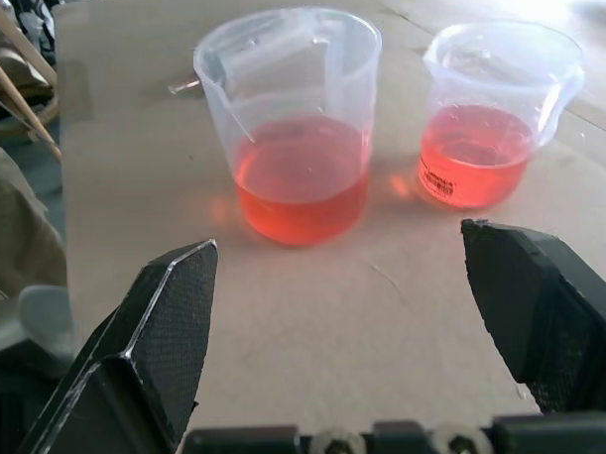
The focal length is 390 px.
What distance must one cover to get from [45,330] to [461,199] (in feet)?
1.343

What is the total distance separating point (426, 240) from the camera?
237 millimetres

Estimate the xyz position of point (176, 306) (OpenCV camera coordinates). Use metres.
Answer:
(-0.025, 0.016, 0.076)

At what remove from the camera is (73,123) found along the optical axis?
13.88 inches

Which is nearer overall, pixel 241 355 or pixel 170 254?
pixel 170 254

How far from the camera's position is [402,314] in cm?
20.4

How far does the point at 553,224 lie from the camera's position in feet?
0.779

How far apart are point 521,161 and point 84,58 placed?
0.466 m

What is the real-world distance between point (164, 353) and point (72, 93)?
41.6cm

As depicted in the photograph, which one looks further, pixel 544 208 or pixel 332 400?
pixel 544 208

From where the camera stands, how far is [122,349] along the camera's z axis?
60 millimetres

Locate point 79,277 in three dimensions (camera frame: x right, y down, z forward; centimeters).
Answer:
(-13.7, 3.1, 23.5)

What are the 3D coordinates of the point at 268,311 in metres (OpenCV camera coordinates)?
(-0.019, 0.046, 0.211)

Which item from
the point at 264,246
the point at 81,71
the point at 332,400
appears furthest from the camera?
the point at 81,71

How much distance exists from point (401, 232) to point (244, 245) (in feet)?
0.320

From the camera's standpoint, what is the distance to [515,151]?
0.718 feet

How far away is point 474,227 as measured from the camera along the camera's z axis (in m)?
0.099

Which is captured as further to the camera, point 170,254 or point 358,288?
point 358,288

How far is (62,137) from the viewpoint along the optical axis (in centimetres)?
33.9

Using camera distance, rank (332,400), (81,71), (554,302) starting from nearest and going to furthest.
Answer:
(554,302) < (332,400) < (81,71)

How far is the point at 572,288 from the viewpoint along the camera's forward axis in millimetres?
65
